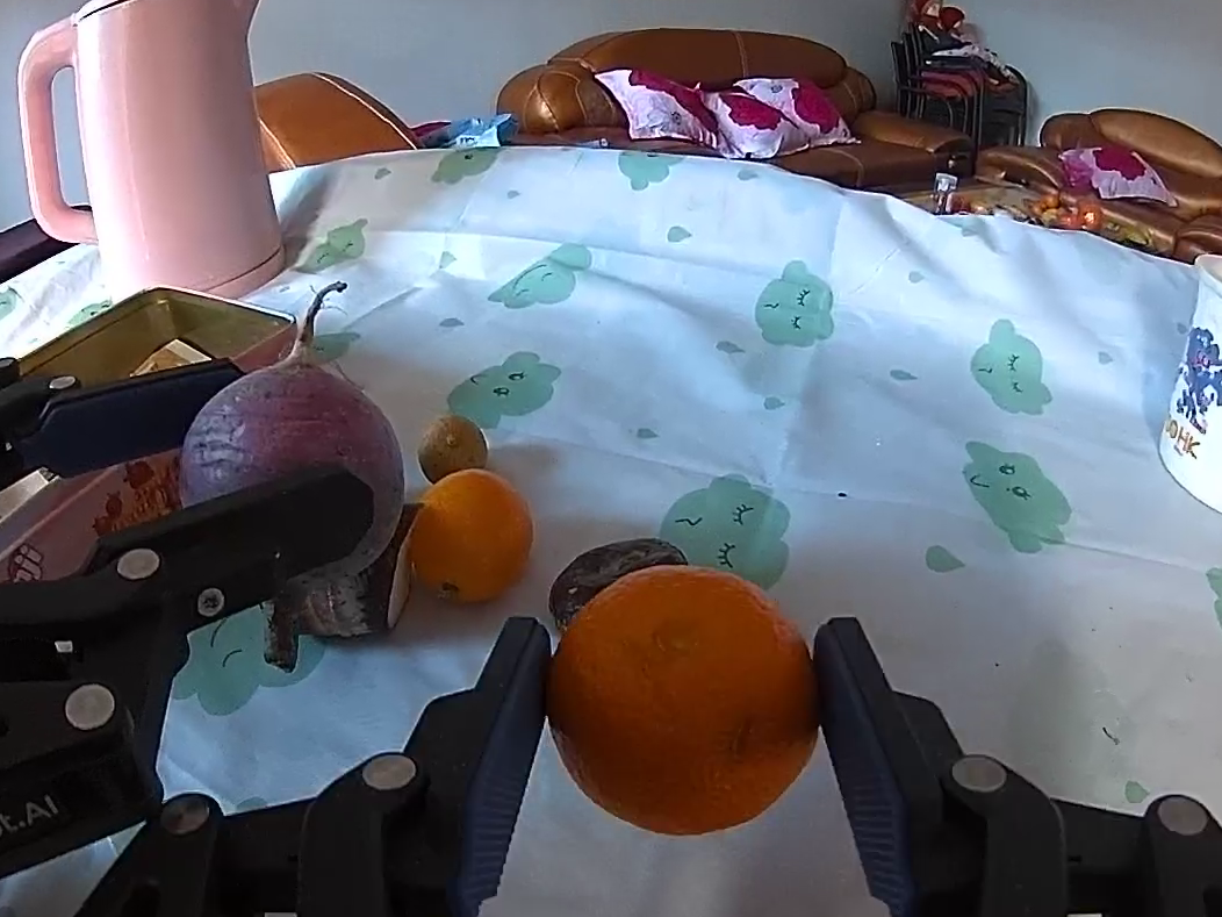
**Question:** If the image is revealed gradually from the bottom up, which of the small orange near x=684, y=686 or the pink kettle appears first? Format: JSON
**Answer:** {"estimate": "the small orange"}

**Question:** Which way should the wrist camera pan, right or left, to push the pink kettle out of the image soonest? Format: JSON
**Answer:** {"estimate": "right"}

**Question:** For which would a laser rangefinder at the camera measure a shorter light flight time: the pink kettle or the small orange near x=684, y=686? Format: JSON
**Answer:** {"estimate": "the small orange"}

**Question:** If I poke the right side of the small orange near x=684, y=686, as seen in the image, does it move closer to the pink kettle? Format: JSON
**Answer:** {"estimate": "yes"}

**Question:** If the small orange near x=684, y=686 were put where the pink kettle is and the pink kettle where the small orange near x=684, y=686 is, would the pink kettle be moving away from the camera? Format: JSON
**Answer:** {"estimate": "no"}

**Question:** Reading the picture upward from its lower edge, which comes last, the small orange near x=684, y=686 or the pink kettle? Format: JSON
**Answer:** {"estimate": "the pink kettle"}

